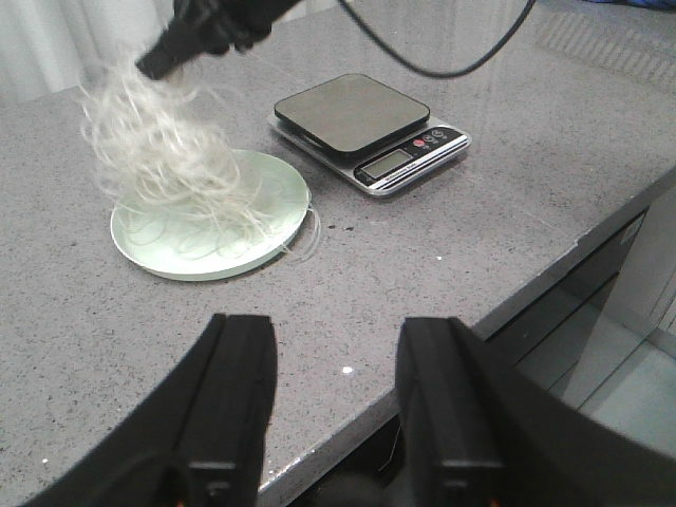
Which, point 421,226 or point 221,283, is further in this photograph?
point 421,226

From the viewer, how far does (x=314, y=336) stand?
1.301 feet

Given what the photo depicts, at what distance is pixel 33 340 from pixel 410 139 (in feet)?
1.292

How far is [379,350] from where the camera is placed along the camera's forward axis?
1.262 ft

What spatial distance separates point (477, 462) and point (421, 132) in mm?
515

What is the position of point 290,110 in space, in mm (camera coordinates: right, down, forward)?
(-54, -135, 585)

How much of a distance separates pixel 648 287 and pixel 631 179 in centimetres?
87.3

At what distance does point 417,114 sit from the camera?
1.879 feet

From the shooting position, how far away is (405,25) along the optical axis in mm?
865

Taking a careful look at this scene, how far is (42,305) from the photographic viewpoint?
16.96 inches

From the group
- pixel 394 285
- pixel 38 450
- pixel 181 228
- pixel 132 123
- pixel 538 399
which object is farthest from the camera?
pixel 181 228

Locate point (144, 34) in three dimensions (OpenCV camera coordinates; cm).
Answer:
(-28.5, -28.6, 76.4)

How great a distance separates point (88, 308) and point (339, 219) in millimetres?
230

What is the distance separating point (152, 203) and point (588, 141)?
0.466 meters

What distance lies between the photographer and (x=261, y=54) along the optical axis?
79.9cm

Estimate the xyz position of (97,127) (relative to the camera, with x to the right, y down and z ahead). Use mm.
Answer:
(-179, -76, 388)

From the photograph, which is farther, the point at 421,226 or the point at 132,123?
the point at 421,226

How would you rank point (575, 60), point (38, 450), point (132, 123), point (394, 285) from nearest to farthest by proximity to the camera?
point (38, 450)
point (132, 123)
point (394, 285)
point (575, 60)

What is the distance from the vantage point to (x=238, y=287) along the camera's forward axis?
436mm

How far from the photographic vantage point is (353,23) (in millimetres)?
883

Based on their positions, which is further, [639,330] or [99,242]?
[639,330]

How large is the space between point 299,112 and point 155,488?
21.29 inches

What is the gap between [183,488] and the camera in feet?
0.252
